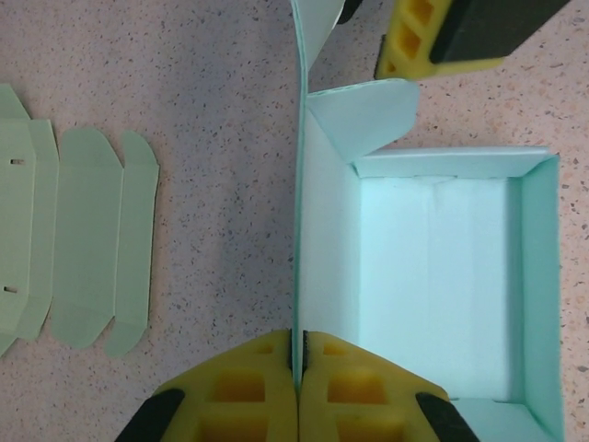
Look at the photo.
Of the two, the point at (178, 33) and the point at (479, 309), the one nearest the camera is the point at (479, 309).
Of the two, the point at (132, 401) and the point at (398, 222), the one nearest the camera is the point at (398, 222).
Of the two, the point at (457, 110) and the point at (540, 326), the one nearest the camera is the point at (540, 326).
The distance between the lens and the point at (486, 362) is 215 mm.
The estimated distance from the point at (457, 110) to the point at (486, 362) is 158 mm.
